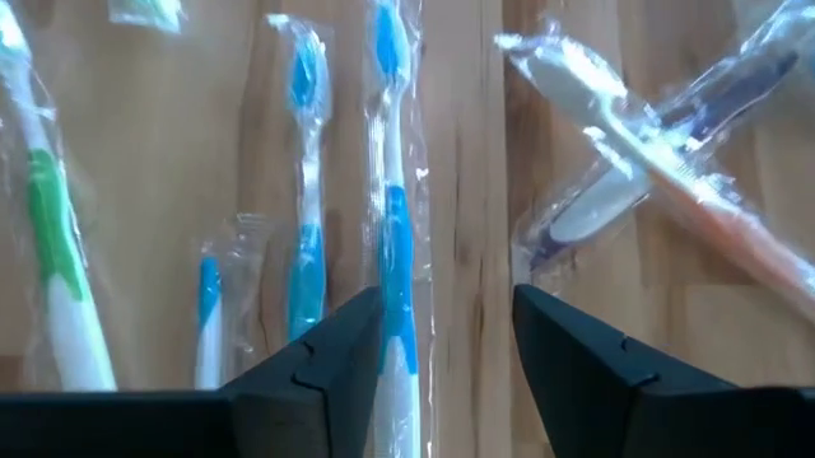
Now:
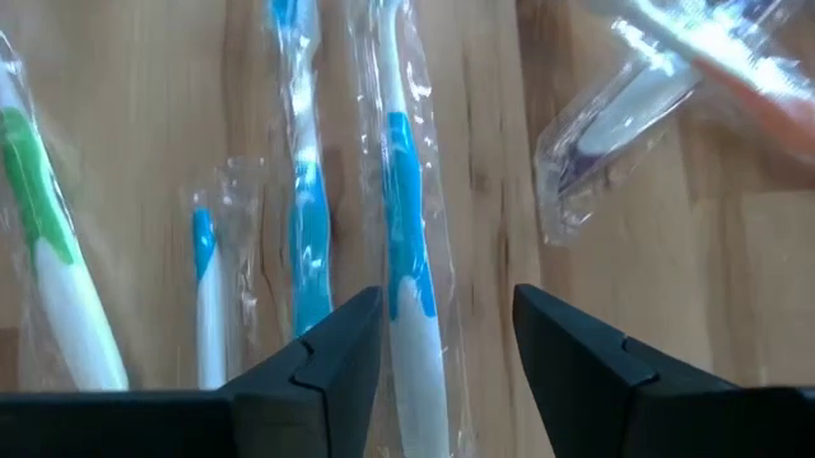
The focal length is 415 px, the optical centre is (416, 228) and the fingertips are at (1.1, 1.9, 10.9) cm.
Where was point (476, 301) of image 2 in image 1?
[452, 360]
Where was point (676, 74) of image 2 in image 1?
[635, 179]
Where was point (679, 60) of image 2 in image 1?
[637, 167]
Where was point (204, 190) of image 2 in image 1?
[212, 241]
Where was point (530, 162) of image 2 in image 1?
[508, 241]
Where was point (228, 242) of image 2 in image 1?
[231, 293]
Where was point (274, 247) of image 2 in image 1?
[273, 301]
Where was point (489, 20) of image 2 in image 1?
[481, 113]
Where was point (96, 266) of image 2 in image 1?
[103, 303]
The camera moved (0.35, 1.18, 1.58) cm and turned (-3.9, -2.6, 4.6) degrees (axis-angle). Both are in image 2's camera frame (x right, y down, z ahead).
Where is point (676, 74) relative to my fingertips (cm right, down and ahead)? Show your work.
Match in image 1: (635, 179)
Lens distortion: small
Without the rotation = (635, 179) rotated by (3.9, 2.6, -4.6) degrees = (657, 130)
Disparity in y = 130 - 74 = 56 px
Pixels from centre = 130 - 228 = -98 px
Depth = (focal length * move down - pixels from centre * move ahead) / disparity = (415 * 1.18 - (-98) * 1.58) / 56 = (489.7 - (-154.84)) / 56 = 644.54 / 56 = 11.5 cm
Right of the camera = (x - centre x) * depth / focal length = (676 - 416) * 11.5 / 415 = 7.2 cm
Down from the camera = (y - centre y) * depth / focal length = (74 - 228) * 11.5 / 415 = -4.3 cm
From the fingertips = (right, down, depth) - fingertips = (7.2, -4.3, 11.5) - (1.1, 1.9, 10.9) = (6.1, -6.2, 0.6) cm
Between the fingers? no
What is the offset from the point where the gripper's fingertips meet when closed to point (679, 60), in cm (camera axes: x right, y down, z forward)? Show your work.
Match in image 1: (637, 167)
Lens distortion: small
Without the rotation = (637, 167) rotated by (3.9, 2.6, -4.6) degrees = (658, 117)
Disparity in y = 117 - 60 = 57 px
Pixels from centre = 117 - 228 = -111 px
Depth = (focal length * move down - pixels from centre * move ahead) / disparity = (415 * 1.18 - (-111) * 1.58) / 57 = (489.7 - (-175.38)) / 57 = 665.08 / 57 = 11.7 cm
Right of the camera = (x - centre x) * depth / focal length = (679 - 416) * 11.7 / 415 = 7.4 cm
Down from the camera = (y - centre y) * depth / focal length = (60 - 228) * 11.7 / 415 = -4.7 cm
From the fingertips = (right, down, depth) - fingertips = (7.4, -4.7, 11.7) - (1.1, 1.9, 10.9) = (6.3, -6.6, 0.8) cm
Between the fingers? no
